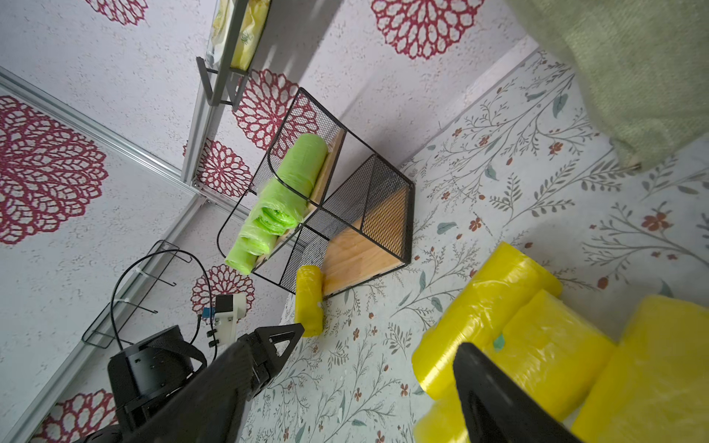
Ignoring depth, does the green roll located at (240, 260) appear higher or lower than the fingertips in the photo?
Higher
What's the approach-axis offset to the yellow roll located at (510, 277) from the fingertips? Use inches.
3.6 in
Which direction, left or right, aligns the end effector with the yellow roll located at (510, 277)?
Right
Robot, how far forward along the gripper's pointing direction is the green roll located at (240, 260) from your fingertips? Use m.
0.322 m
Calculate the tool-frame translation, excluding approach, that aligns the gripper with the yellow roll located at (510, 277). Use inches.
4.8 in to the right, 1.5 in down
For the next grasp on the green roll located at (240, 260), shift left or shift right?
Left
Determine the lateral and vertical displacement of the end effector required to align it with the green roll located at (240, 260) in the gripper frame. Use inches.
8.5 in to the left, 7.5 in down
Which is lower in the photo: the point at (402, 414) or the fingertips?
The point at (402, 414)
